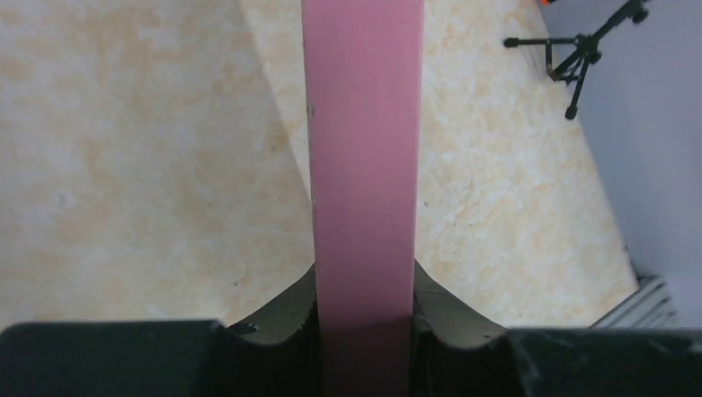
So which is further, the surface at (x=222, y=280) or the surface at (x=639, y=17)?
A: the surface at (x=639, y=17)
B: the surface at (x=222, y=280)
A
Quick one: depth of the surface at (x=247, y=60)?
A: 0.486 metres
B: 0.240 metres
A
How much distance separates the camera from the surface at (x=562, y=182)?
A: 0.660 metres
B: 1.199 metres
A
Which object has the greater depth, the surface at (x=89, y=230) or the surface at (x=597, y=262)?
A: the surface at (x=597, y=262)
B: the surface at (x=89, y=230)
A
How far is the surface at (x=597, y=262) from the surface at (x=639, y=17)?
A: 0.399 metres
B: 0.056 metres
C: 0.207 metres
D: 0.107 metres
A
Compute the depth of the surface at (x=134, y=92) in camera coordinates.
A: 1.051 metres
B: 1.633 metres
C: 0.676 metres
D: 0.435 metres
D
